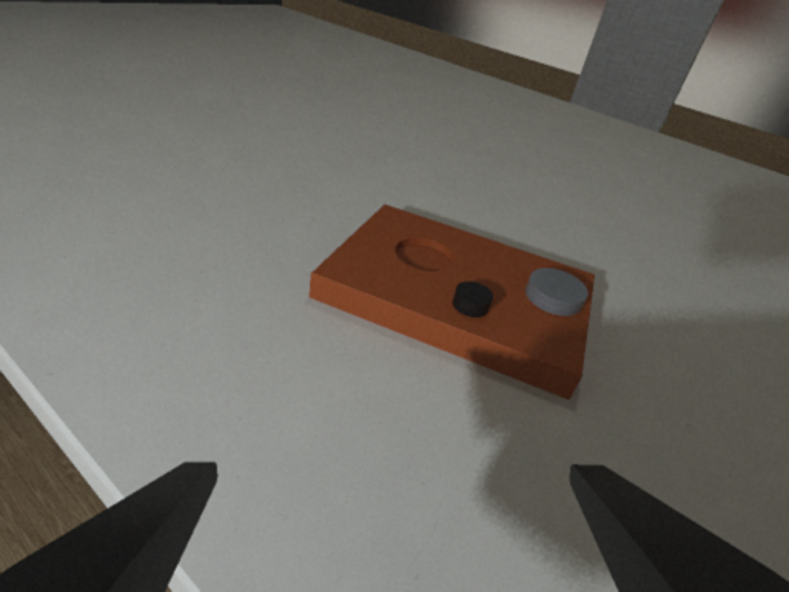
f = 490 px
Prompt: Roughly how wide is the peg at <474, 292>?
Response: about 21 mm

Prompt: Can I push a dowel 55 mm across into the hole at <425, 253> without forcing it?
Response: no

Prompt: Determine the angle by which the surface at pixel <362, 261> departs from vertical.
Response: about 90°

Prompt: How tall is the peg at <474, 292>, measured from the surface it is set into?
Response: about 9 mm

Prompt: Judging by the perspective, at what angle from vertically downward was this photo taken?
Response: about 53°

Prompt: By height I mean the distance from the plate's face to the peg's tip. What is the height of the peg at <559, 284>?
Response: about 10 mm

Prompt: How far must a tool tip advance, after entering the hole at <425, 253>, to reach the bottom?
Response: about 6 mm

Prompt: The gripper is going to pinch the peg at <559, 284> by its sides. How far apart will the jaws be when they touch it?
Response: about 34 mm

